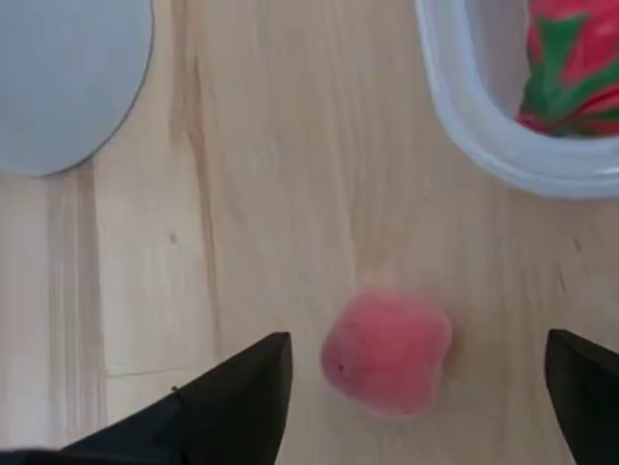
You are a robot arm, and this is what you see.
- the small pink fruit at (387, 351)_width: 3 centimetres.
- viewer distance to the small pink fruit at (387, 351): 11 centimetres.
